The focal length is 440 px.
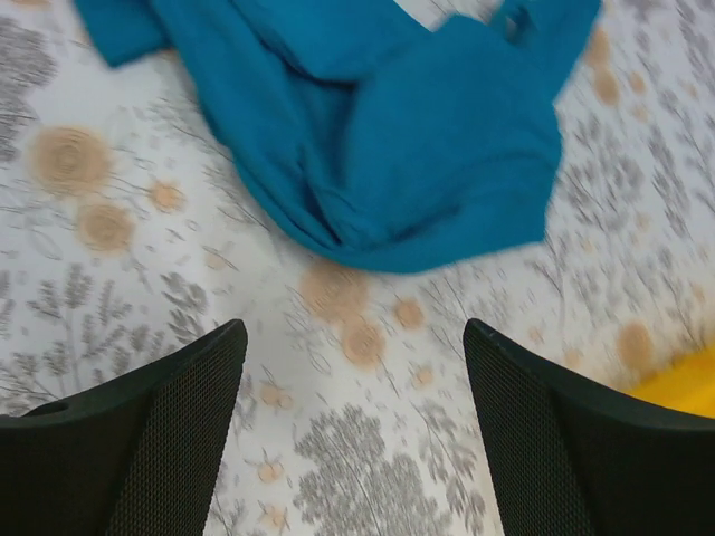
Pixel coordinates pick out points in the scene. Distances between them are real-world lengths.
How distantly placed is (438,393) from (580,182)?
21.2 cm

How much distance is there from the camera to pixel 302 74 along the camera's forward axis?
0.914 feet

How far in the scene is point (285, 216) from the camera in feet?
0.846

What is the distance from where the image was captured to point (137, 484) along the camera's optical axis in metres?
0.078

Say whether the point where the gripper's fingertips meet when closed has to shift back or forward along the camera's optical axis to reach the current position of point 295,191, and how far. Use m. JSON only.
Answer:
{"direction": "forward", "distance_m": 0.113}

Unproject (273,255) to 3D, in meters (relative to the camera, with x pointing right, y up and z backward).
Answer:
(-0.054, 0.011, -0.280)

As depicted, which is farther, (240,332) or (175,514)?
(240,332)

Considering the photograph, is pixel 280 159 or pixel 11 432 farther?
pixel 280 159

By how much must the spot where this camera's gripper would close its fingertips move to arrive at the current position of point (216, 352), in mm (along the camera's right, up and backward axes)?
(-37, -2, 30)

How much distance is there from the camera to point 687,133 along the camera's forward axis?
406mm

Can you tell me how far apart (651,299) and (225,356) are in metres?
0.386

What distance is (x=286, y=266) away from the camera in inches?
11.09

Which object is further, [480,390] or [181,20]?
[181,20]

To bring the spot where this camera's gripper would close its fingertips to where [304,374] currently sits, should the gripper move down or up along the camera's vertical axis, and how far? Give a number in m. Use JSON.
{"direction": "down", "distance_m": 0.046}

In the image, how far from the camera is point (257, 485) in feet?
0.875

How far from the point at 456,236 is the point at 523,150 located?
0.083 meters

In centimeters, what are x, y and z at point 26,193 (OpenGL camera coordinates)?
(-18.4, 4.4, -24.0)

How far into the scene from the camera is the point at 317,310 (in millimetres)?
286

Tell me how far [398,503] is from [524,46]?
0.346m

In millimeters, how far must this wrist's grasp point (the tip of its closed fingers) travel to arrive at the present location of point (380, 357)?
153

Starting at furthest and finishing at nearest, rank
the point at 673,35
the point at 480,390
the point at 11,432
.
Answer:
1. the point at 673,35
2. the point at 480,390
3. the point at 11,432

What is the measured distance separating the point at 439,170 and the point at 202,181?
0.149 m

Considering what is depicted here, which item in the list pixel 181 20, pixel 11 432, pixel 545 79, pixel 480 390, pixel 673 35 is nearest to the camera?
pixel 11 432

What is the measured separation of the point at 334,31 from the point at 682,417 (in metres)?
0.295

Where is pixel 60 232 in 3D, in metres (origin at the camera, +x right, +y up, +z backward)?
(-0.167, 0.023, -0.244)

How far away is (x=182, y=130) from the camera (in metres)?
0.268

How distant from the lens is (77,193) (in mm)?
248
